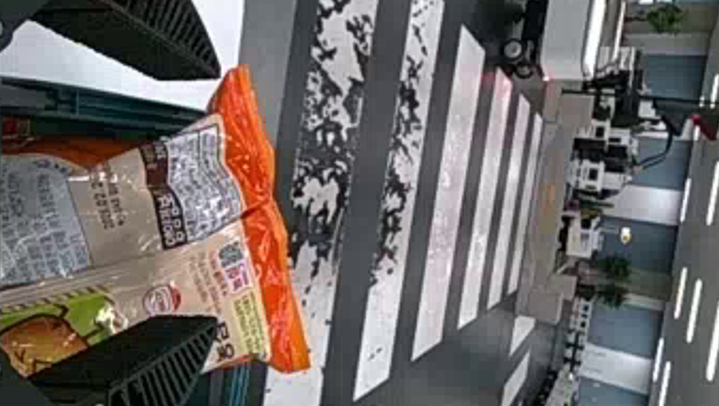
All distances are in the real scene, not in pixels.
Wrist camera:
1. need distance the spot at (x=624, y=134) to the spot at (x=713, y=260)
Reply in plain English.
Roughly 2.73m.
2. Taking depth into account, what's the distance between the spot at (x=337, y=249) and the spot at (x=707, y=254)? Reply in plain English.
About 9.25m.
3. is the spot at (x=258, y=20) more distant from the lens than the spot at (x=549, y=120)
no
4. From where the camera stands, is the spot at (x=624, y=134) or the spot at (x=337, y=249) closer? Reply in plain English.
Looks like the spot at (x=337, y=249).
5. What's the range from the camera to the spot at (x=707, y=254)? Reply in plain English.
The depth is 8.37m.
